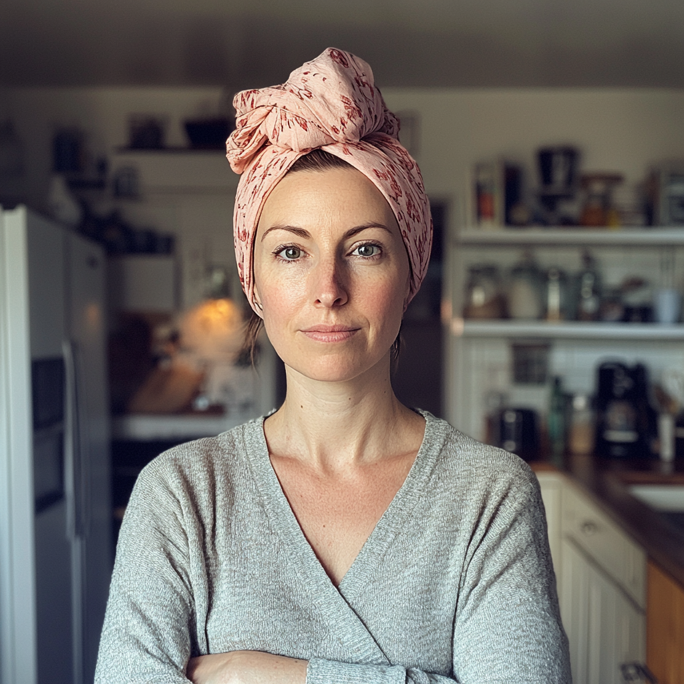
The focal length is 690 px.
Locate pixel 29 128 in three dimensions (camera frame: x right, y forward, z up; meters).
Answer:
(-1.72, 3.79, 1.18)

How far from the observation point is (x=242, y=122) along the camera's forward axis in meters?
0.95

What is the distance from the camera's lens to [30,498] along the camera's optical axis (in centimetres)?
233

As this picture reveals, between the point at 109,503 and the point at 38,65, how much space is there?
2.21 m

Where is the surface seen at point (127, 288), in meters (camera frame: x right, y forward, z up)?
(-1.21, 3.87, 0.30)

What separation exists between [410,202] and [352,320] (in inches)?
7.5

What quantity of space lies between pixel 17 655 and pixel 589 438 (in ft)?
8.74

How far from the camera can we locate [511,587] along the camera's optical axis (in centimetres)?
88

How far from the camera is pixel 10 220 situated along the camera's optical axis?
7.64 ft

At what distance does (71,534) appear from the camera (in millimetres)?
2689

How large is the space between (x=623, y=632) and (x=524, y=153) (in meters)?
2.50

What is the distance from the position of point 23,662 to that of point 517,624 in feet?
6.98

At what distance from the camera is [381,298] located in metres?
0.88

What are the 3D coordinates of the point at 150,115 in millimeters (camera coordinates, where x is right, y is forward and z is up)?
(-1062, 3816, 1258)

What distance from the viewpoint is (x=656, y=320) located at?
11.6 ft

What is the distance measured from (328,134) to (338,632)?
631mm

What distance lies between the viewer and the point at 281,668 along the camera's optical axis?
83 centimetres

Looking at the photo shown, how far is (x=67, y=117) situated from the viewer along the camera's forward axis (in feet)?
12.5
